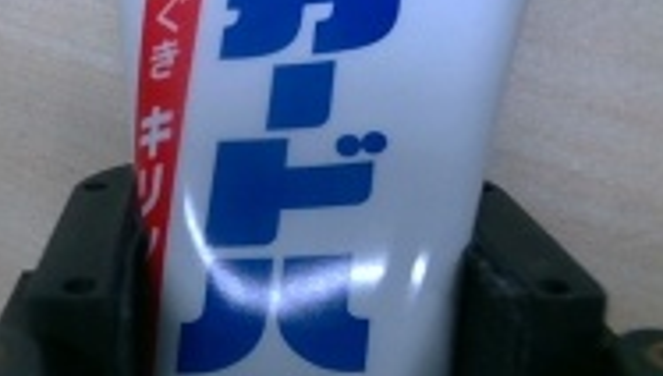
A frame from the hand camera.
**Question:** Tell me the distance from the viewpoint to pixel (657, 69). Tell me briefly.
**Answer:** Close to 11.7 cm.

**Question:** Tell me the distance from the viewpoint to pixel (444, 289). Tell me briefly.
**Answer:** Close to 8.0 cm.

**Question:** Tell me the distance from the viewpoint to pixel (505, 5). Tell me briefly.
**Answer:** Close to 7.9 cm.

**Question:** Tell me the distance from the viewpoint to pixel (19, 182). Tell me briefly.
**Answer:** Close to 11.2 cm.

